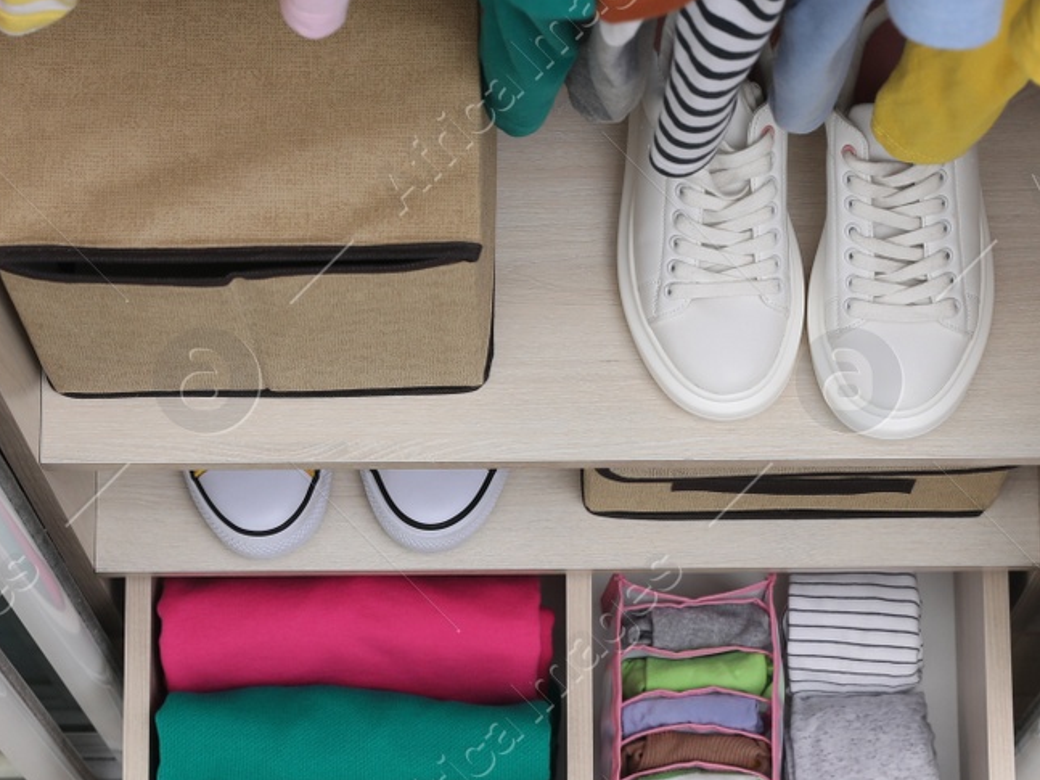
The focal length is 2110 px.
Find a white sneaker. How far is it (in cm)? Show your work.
Position in the image: (712, 262)
Edges: (658, 81), (722, 415)
Apparent size = √((722 - 658)² + (415 - 81)²) = 340 px
Actual size ≈ 19.7 cm
Depth = focal length × actual size / apparent size = 2110 × 19.7 / 340 = 122.3 cm
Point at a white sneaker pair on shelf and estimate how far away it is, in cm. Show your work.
Position in the image: (759, 282)
Edges: (619, 227), (990, 320)
Apparent size = √((990 - 619)² + (320 - 227)²) = 382 px
Actual size ≈ 22.1 cm
Depth = focal length × actual size / apparent size = 2110 × 22.1 / 382 = 122.1 cm
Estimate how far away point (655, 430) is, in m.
1.237
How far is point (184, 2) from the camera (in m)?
1.111
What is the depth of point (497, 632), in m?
1.474
